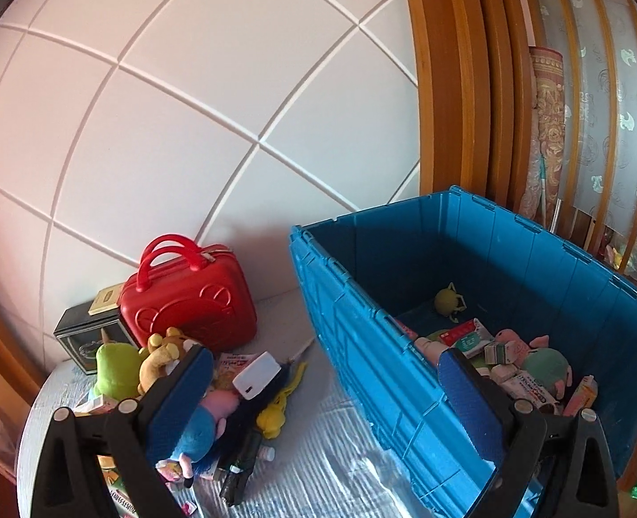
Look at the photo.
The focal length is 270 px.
Looking through the camera, the red mini suitcase located at 191,298 is about 51.7cm away.
Looking through the camera, the white box located at 257,374 is about 44.7cm away.
Looking through the camera, the blue plush located at 200,427 is about 33.8cm away.
Looking through the camera, the point at 249,176 is about 62.7cm away.
Looking through the camera, the yellow toy located at 275,414 is about 43.1cm away.
Looking through the camera, the silver table mat located at 324,481 is about 35.0cm away.
The point at 365,97 is at a depth of 62.5cm.
The estimated depth of the point at 264,453 from the camera is 38.7cm.
